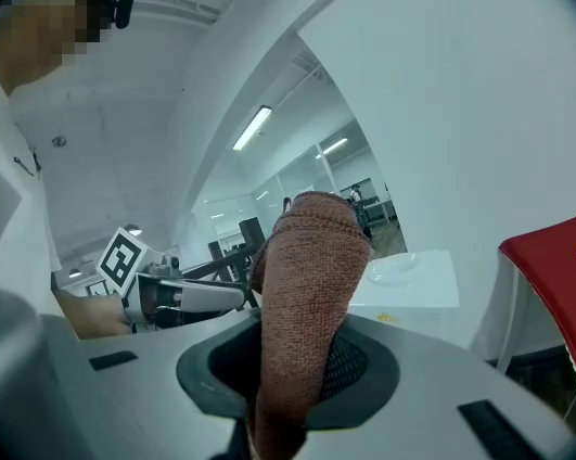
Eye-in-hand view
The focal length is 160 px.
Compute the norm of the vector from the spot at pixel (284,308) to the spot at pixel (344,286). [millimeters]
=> 30 millimeters
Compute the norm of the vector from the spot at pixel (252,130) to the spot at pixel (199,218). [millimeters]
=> 2261 millimeters
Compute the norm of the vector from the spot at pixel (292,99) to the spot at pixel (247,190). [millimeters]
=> 2665 millimeters
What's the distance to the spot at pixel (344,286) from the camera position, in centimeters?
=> 7.4 centimeters
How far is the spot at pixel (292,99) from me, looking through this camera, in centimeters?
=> 254.5 centimeters
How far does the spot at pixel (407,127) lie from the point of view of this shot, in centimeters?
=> 48.0 centimeters
